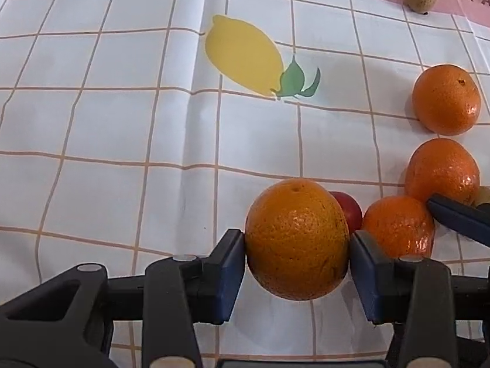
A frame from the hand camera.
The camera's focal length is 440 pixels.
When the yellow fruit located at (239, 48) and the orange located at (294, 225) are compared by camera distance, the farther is the yellow fruit.
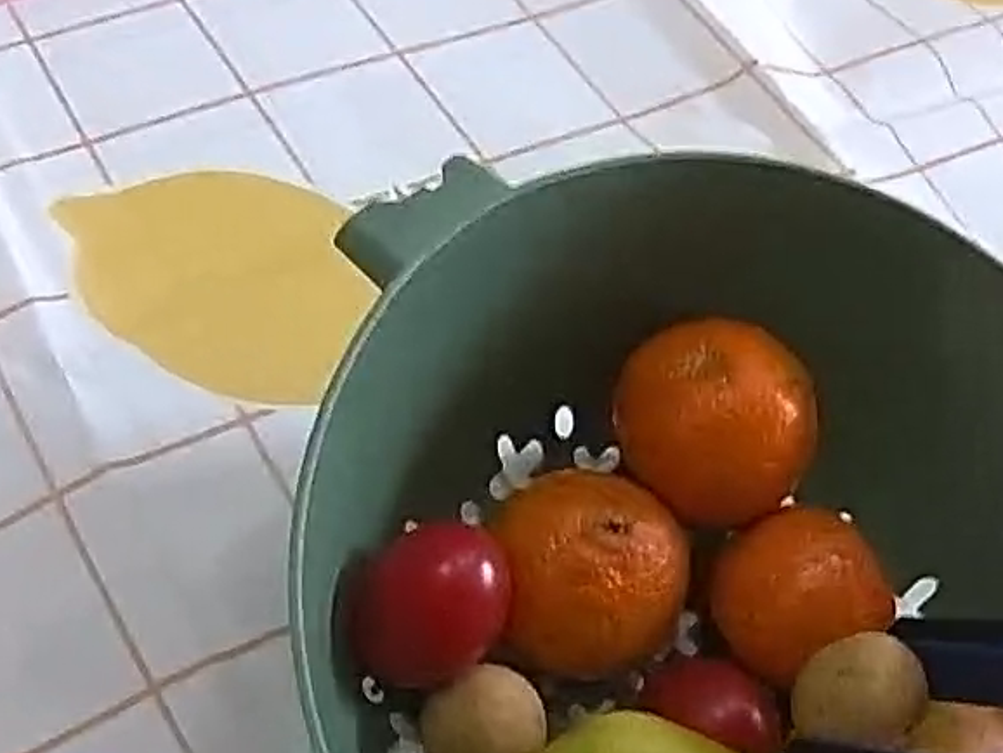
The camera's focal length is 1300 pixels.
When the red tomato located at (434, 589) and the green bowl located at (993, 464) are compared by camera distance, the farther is the green bowl.
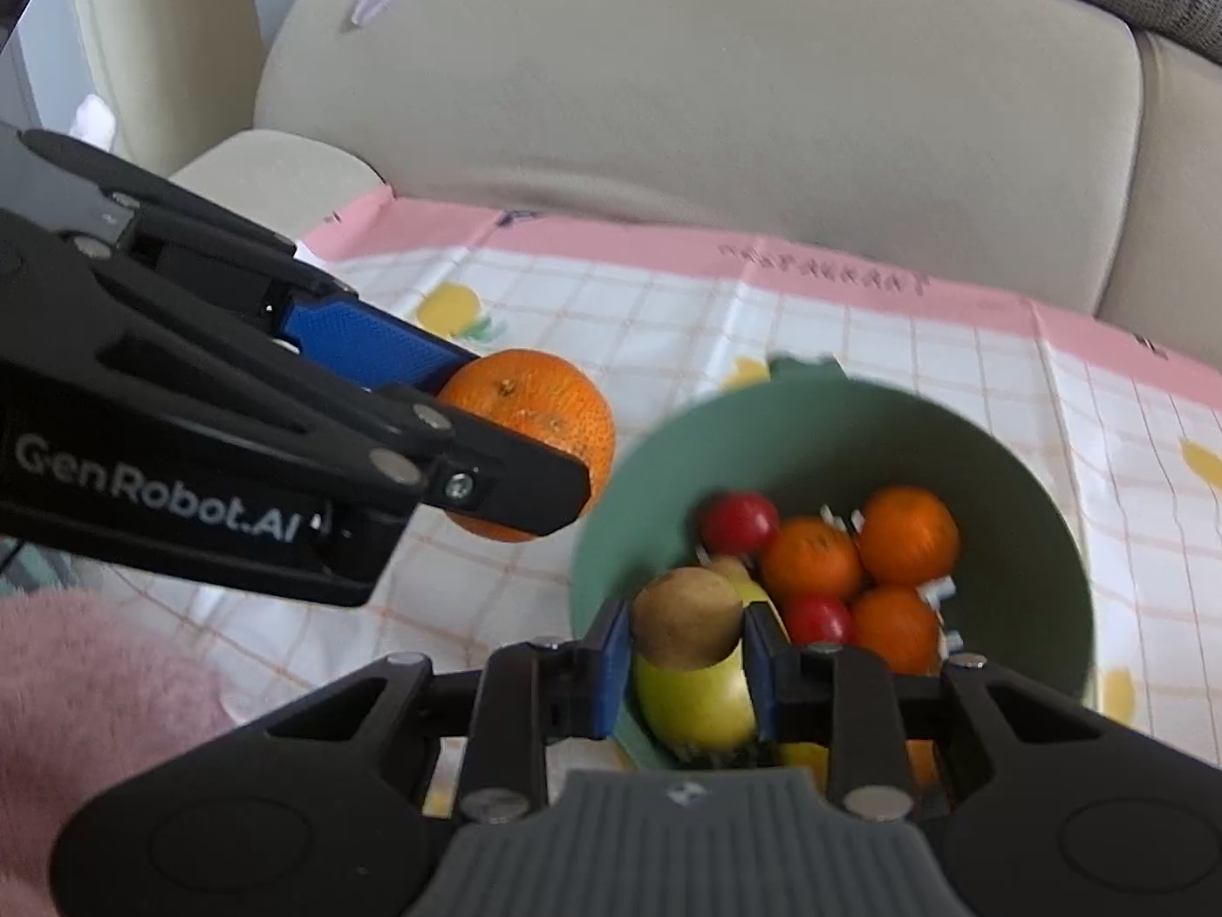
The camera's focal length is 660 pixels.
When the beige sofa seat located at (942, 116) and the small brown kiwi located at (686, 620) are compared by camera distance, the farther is the beige sofa seat.
